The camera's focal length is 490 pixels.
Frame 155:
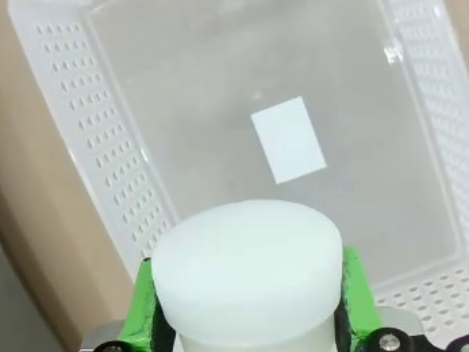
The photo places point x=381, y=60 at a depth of 301 mm.
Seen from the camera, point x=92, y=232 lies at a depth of 350 mm.
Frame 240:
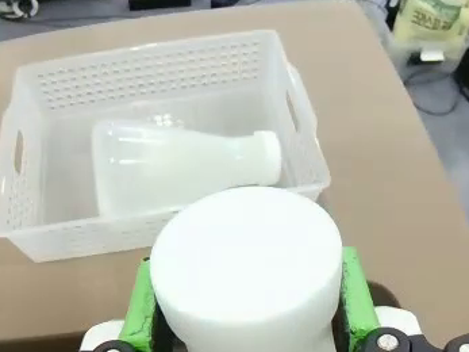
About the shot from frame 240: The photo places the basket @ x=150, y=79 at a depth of 527 mm.
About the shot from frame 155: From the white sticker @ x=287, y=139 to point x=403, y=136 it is 78 mm.
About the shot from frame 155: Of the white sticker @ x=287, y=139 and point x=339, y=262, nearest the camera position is point x=339, y=262.
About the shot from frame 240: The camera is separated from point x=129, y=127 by 407 mm.
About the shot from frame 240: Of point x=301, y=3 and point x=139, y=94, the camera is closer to point x=139, y=94.
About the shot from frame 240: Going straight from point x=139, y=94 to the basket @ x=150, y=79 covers 23 mm.
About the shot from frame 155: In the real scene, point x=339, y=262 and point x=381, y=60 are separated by 210 mm, point to point.
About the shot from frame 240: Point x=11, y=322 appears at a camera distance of 400 mm.
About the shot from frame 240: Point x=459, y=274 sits 419 mm from the camera.
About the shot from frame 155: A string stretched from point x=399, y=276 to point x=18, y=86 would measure 308 mm.
